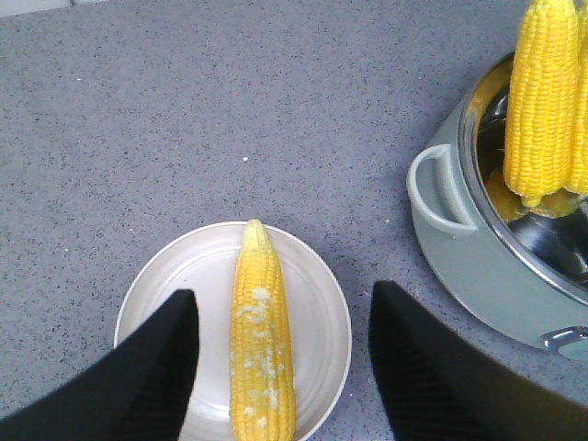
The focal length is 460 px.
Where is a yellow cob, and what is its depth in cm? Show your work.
Position in the image: (262, 374)
Endpoints: (231, 330), (288, 330)
Span in pixels = 288 - 231 = 57 px
Actual span: about 4.5 cm
Depth = focal length * actual span / span in pixels = 460 * 4.5 / 57 = 36.3 cm
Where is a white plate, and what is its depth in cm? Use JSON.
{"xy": [198, 261], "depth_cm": 40.2}
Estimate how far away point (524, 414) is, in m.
0.06
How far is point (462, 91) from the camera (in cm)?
51.4
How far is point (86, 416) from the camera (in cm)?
6.6
